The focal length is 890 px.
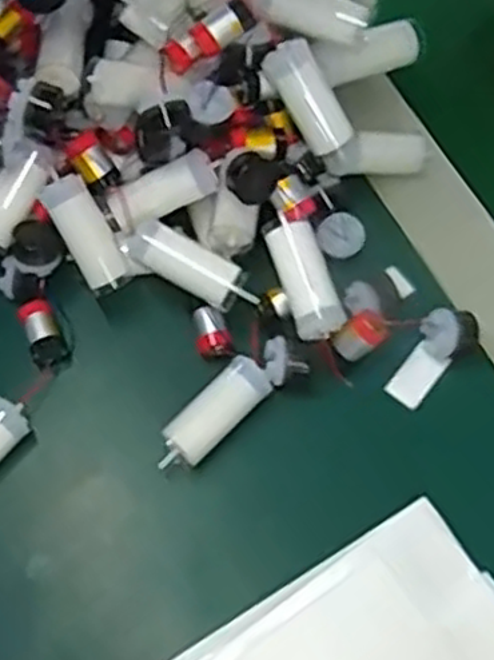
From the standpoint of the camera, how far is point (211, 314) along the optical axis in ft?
1.284

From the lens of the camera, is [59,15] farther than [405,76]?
No

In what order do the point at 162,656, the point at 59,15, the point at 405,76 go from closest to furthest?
the point at 162,656 < the point at 59,15 < the point at 405,76

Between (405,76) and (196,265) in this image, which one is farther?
(405,76)

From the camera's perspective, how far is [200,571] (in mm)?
364

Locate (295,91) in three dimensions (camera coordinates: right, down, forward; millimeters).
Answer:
(21, -101, 372)

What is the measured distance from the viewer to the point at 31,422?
38.4 centimetres

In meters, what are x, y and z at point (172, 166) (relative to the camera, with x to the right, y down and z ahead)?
(-0.033, -0.072, 0.387)

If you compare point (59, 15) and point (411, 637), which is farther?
point (59, 15)

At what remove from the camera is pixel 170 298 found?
0.408m

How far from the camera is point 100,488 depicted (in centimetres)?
37.5

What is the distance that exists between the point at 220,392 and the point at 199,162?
0.101 metres

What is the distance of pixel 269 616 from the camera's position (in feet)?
1.164

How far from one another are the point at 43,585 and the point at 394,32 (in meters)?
0.283

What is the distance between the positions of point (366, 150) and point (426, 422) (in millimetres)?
125

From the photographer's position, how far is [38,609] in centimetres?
35.8

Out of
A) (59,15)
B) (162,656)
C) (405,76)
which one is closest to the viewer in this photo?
(162,656)

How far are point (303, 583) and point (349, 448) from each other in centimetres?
6.0

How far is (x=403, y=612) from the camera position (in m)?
0.354

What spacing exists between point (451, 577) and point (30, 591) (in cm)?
16.7

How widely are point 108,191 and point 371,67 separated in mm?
131

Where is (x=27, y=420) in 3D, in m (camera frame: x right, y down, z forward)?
(-0.094, 0.038, 0.377)

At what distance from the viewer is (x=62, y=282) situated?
15.93 inches
